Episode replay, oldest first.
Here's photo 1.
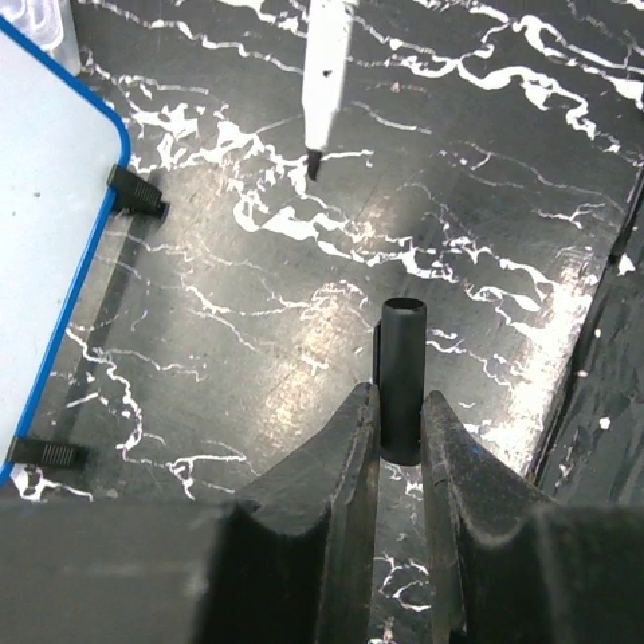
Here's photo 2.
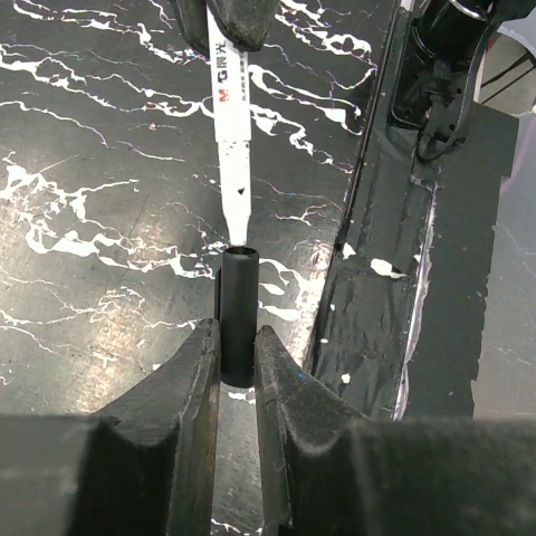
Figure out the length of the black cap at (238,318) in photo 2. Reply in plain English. In the real world, the longest dimension of the black cap at (238,318) in photo 2 is about 4.1 cm.
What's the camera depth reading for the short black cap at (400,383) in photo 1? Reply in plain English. The short black cap at (400,383) in photo 1 sits 14.0 cm from the camera.
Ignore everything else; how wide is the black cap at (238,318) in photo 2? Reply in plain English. A grasp on the black cap at (238,318) in photo 2 requires a jaw opening of about 1.2 cm.
